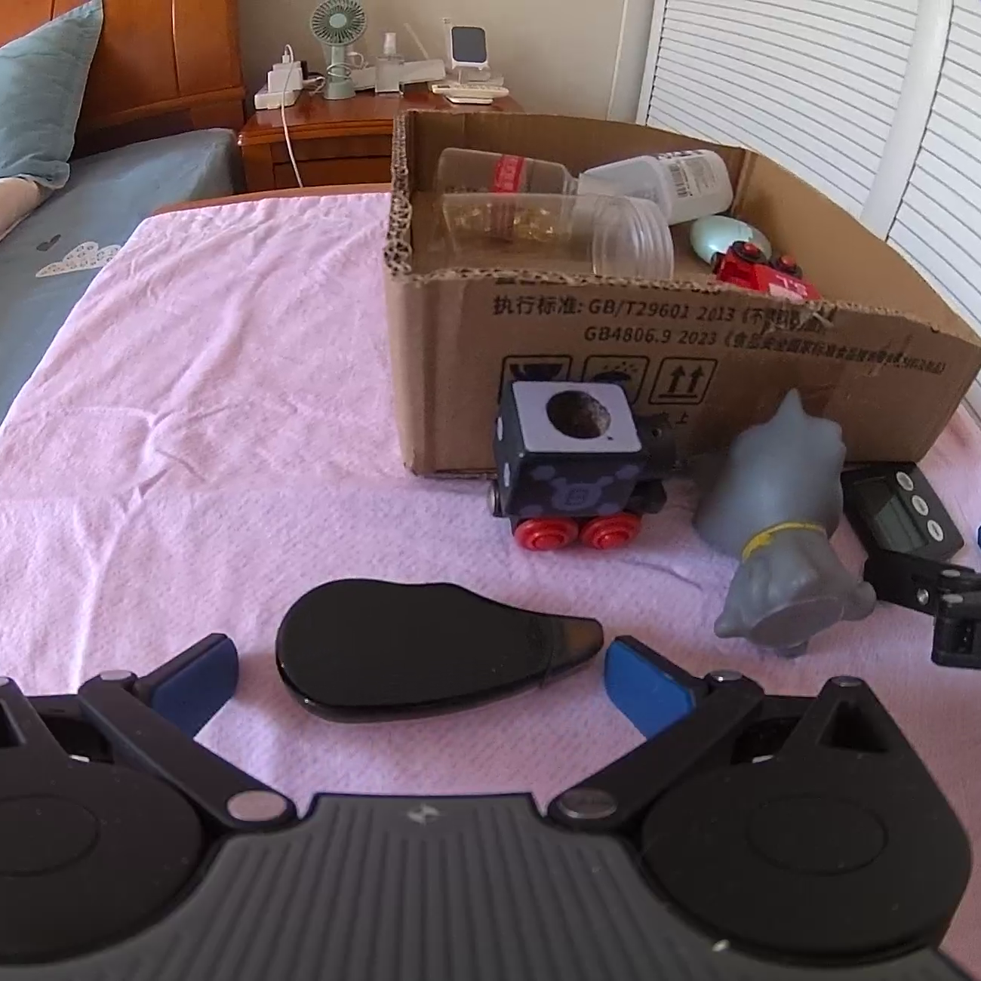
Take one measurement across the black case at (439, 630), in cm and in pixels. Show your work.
Real size ~ 3.5 cm
Edges: (439, 582), (439, 714)
Size in pixels = 714 - 582 = 132 px
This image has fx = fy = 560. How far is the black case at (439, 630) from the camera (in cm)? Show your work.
Distance = focal length * real size / size in pixels = 560 * 3.5 / 132 = 14.8 cm
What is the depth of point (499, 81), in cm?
84.3
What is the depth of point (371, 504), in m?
0.181
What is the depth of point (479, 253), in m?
0.188
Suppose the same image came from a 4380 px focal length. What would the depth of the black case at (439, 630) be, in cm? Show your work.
Distance = focal length * real size / size in pixels = 4380 * 3.5 / 132 = 116.1 cm
